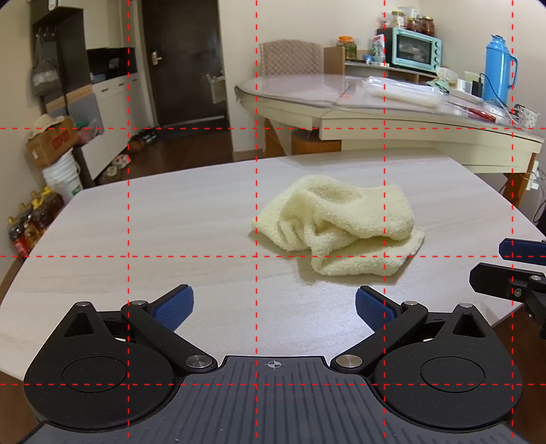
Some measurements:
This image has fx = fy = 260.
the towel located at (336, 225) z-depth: 235 mm.
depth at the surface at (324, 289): 218 mm.
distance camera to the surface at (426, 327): 77 mm.
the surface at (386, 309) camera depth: 99 mm.
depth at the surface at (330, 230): 235 mm.
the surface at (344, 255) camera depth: 234 mm.
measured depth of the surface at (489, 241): 244 mm.
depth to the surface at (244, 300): 213 mm.
